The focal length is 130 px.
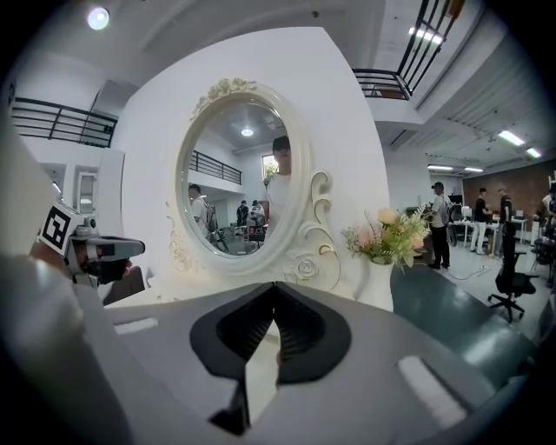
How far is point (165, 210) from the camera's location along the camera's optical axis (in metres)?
0.52

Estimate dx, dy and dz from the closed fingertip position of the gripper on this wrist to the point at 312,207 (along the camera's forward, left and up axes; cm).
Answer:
(22.1, -9.6, 8.5)

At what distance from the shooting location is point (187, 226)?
18.93 inches

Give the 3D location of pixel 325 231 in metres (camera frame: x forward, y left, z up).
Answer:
(0.328, -0.124, -0.030)

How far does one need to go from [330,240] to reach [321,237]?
2.6 centimetres

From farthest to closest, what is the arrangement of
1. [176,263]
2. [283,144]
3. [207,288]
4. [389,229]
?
[176,263]
[207,288]
[283,144]
[389,229]

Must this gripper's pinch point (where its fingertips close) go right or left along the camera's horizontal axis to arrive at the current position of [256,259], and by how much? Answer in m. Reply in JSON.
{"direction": "left", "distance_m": 0.055}

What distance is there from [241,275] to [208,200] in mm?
329

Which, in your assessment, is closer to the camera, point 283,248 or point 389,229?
point 389,229

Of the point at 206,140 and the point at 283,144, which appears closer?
the point at 283,144

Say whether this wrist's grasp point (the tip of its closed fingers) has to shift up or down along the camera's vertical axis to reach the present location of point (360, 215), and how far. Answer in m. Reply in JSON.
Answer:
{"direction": "up", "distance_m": 0.064}

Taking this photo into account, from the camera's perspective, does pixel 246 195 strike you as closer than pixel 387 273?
No

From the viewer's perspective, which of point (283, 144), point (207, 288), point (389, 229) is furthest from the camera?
point (207, 288)

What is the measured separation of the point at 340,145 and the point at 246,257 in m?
0.43

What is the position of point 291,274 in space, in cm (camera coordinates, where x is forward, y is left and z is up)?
(36.2, -4.1, -15.7)

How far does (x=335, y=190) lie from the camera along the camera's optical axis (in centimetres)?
32.3

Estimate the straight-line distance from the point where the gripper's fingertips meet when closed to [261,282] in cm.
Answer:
32.4

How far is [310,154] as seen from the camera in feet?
1.03

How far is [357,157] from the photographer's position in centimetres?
30.6

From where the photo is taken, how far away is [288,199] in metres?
0.34

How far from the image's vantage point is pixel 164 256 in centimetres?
54.6

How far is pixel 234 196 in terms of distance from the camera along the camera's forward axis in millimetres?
480

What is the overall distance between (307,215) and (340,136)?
24.8 centimetres

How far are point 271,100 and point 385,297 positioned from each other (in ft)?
2.14

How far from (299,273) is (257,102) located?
0.58 m

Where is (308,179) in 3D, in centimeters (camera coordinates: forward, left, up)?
(31.7, -7.9, 10.2)

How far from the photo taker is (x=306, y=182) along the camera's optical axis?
0.32 meters
